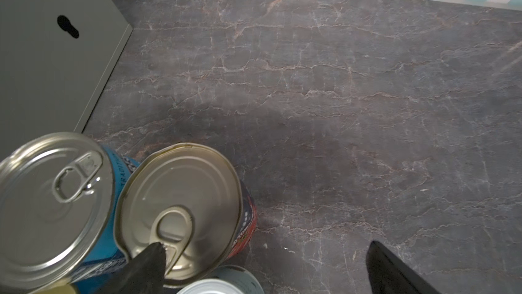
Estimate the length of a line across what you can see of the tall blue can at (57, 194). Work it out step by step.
True size ≈ 8.5 cm
Endpoints: (57, 133), (57, 284)
Apparent size = 284 - 133 = 151 px
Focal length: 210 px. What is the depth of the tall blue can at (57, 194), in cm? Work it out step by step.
Depth = focal length * true size / apparent size = 210 * 8.5 / 151 = 11.8 cm
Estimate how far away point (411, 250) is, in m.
0.20
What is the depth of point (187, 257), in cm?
11.1
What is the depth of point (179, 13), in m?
0.33
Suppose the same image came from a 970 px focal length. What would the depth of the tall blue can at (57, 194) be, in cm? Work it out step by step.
Depth = focal length * true size / apparent size = 970 * 8.5 / 151 = 54.6 cm
